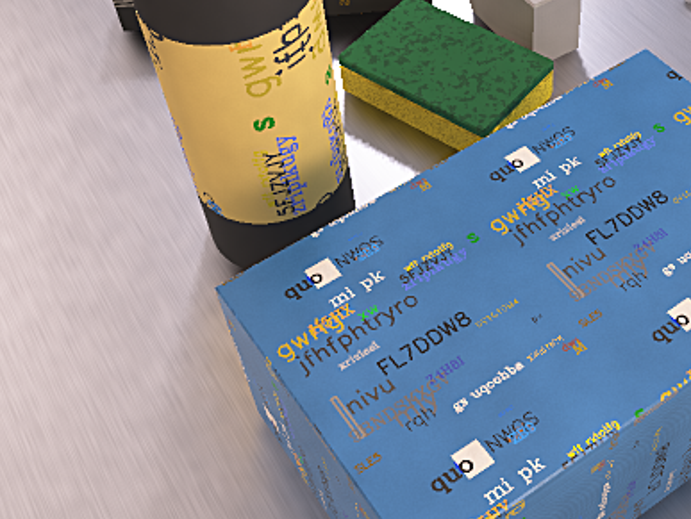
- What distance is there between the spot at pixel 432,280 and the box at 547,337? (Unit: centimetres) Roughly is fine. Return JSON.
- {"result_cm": 5}
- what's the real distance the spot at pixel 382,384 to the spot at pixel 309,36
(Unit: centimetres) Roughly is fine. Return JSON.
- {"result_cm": 15}
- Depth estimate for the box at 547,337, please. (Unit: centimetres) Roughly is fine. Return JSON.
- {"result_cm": 39}
